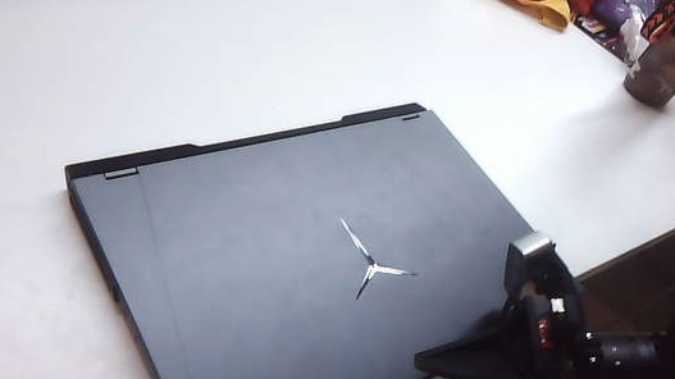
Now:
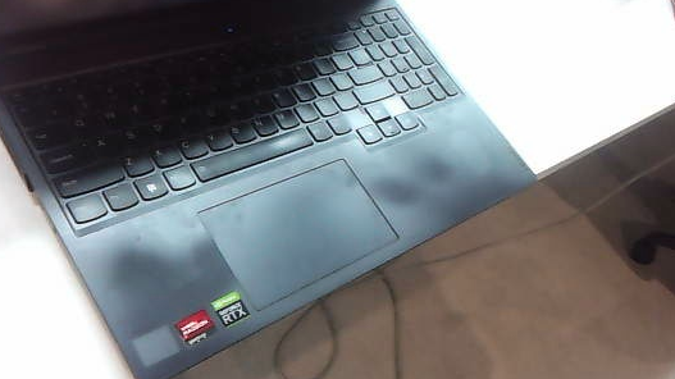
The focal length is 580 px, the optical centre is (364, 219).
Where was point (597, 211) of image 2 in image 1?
[639, 317]
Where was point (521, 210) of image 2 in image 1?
hidden
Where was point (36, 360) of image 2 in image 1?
out of view
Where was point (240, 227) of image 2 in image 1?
[293, 326]
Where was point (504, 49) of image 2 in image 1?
[537, 163]
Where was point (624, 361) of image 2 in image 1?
out of view
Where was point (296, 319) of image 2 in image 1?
out of view
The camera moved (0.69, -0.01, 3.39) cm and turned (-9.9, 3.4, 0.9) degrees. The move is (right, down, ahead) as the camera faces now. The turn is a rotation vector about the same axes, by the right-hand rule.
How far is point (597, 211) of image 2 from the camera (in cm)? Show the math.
Same point in image 1: (639, 317)
Lens distortion: small
Corrected for the turn = (639, 317) rotated by (9.9, -3.4, -0.9) degrees = (595, 211)
Disparity in x = 595 - 597 = -2 px, too small to triangulate
Depth by eye ≈ 167.6 cm
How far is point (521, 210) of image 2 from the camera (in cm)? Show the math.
Same point in image 1: hidden, so can't triangulate
Depth by eye ≈ 157.0 cm
